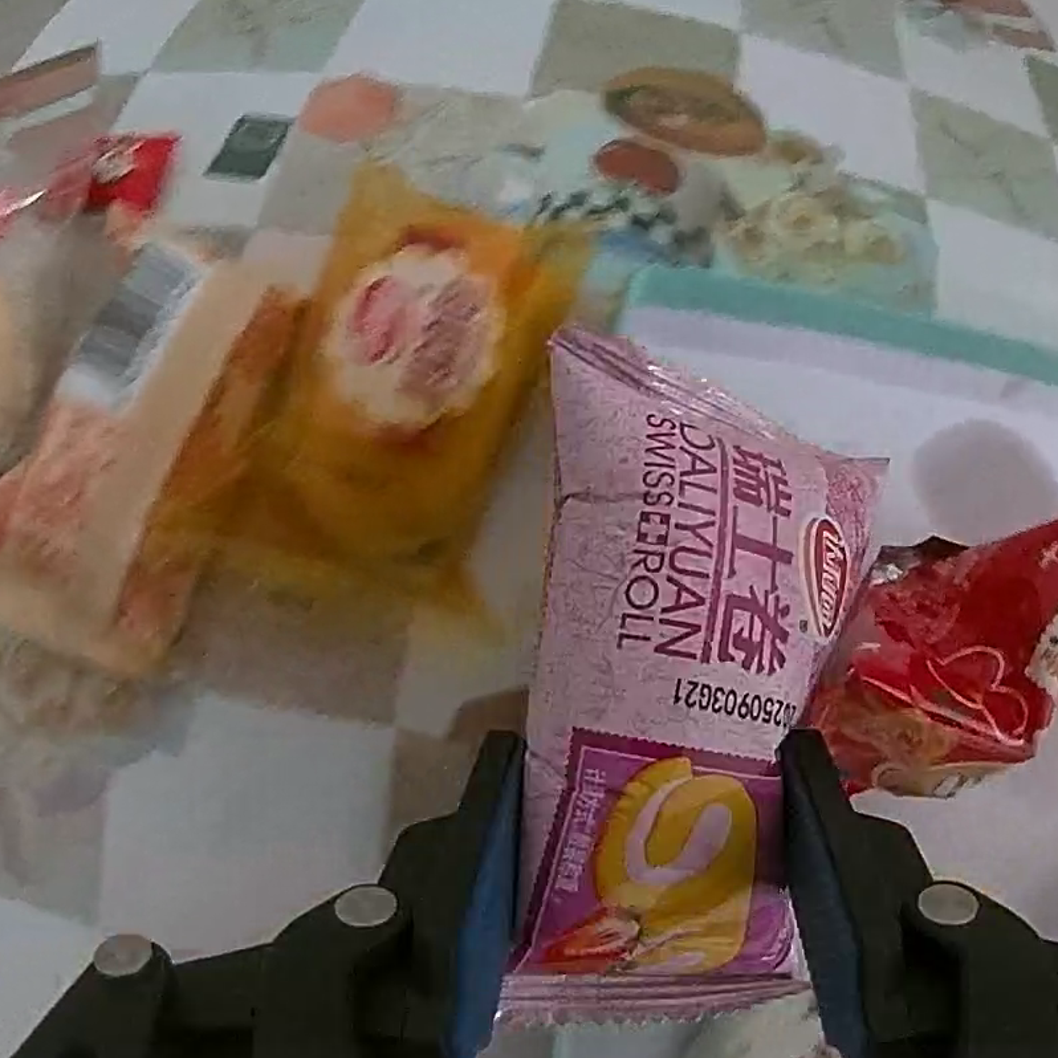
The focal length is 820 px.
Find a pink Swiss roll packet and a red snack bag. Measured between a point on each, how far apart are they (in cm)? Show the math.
Pink Swiss roll packet: at (711, 540), depth ≈ 11.0 cm
Red snack bag: at (947, 690), depth ≈ 12.9 cm
Gap in the image plane ≈ 4.9 cm
Depth gap = 12.9 − 11.0 = 1.9 cm
Distance = √(gap in the image plane² + depth gap²) = √(4.9² + 1.9²) = 5.3 cm
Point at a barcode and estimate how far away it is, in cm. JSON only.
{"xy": [129, 330], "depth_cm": 13.7}
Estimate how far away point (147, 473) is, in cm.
14.0
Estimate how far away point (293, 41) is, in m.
0.211
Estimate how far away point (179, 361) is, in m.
0.145
